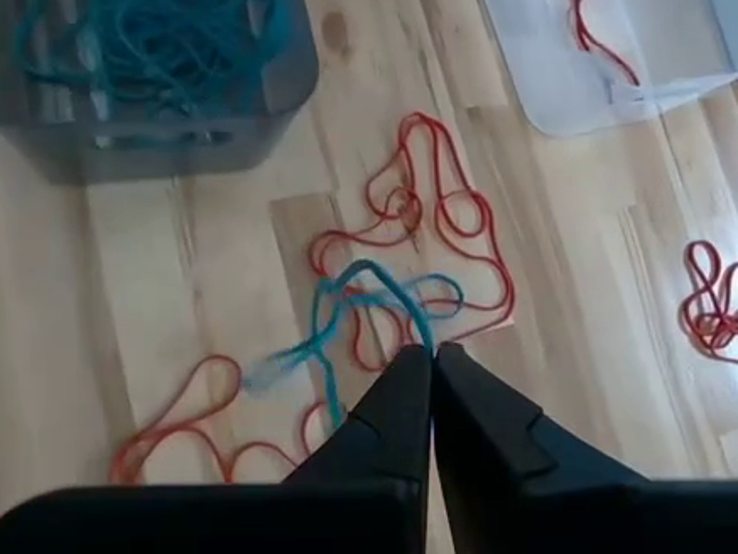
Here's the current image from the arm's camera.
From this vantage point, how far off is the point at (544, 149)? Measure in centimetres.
37

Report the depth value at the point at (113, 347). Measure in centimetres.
27

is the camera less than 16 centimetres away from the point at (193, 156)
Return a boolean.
False

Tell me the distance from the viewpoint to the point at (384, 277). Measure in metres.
0.32

